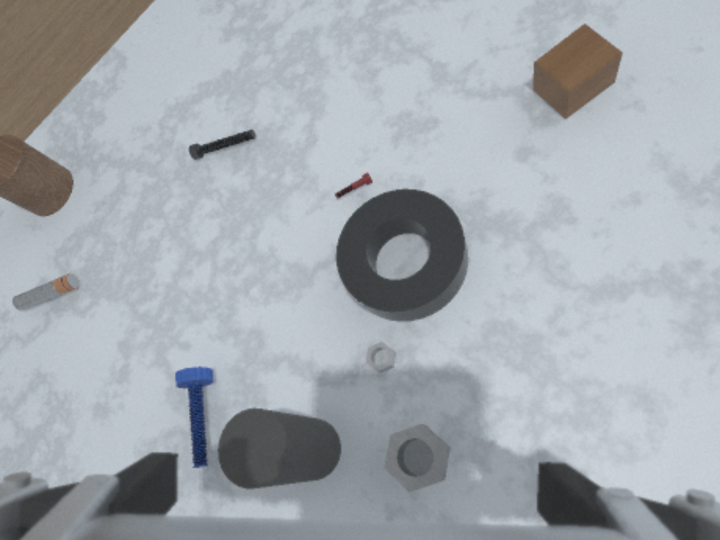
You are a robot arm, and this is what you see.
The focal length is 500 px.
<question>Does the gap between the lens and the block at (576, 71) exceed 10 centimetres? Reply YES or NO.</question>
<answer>YES.</answer>
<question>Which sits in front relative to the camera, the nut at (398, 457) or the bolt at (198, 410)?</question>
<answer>The nut.</answer>
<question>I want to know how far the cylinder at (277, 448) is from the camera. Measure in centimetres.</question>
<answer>18.4 centimetres.</answer>
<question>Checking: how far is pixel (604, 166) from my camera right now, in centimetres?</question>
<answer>24.9 centimetres.</answer>
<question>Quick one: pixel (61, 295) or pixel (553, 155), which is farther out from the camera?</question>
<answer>Pixel (61, 295).</answer>
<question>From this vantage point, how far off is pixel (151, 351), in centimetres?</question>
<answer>29.1 centimetres.</answer>
